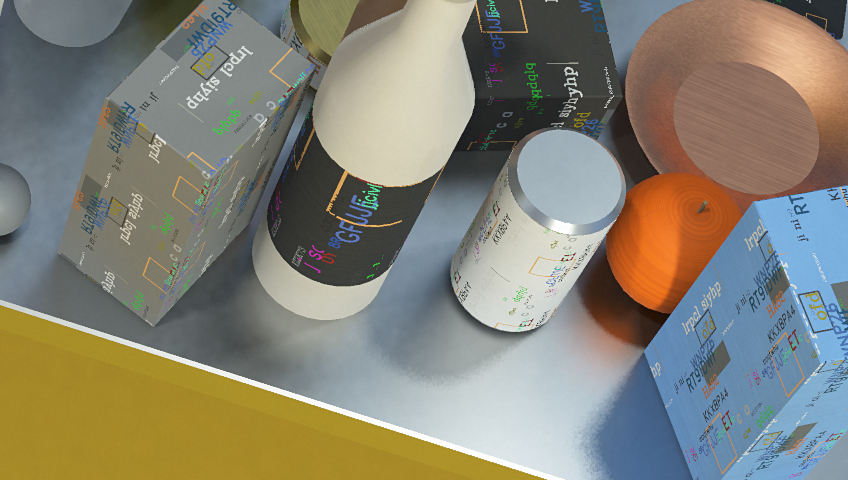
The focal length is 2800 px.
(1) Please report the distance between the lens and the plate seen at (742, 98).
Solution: 5.5 ft.
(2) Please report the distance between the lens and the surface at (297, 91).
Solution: 4.7 ft.
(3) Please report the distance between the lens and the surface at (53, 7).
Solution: 5.1 ft.
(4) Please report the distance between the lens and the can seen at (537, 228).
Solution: 4.8 ft.
